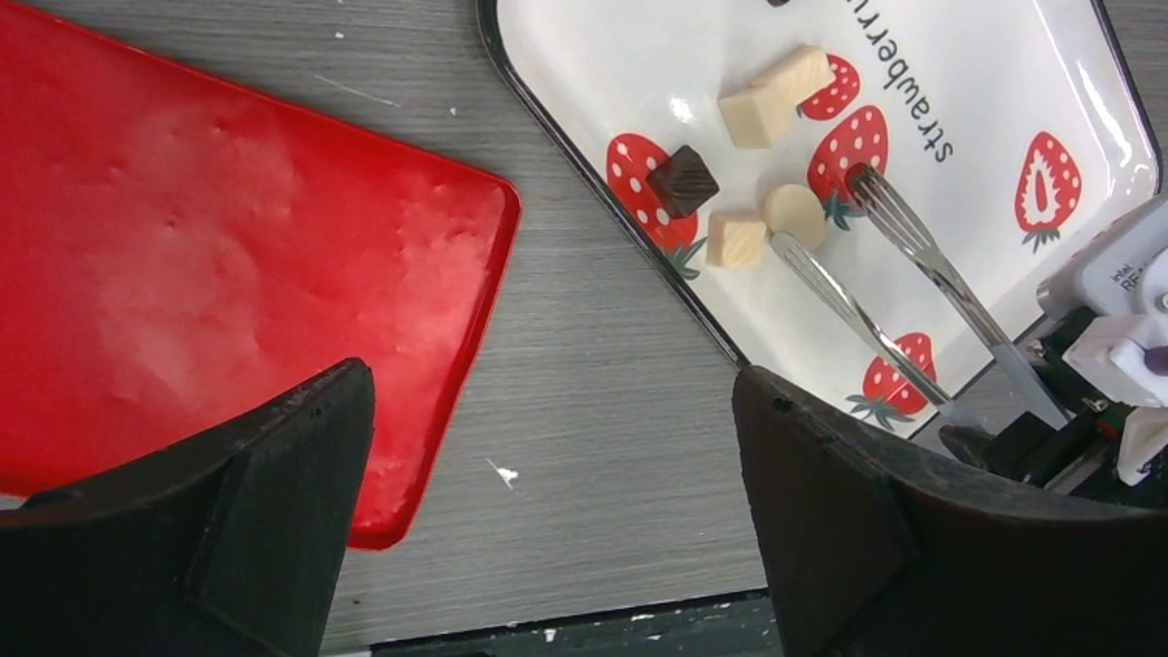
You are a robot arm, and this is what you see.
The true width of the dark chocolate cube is 0.026 metres.
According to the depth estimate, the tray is 0.303 metres from the camera.
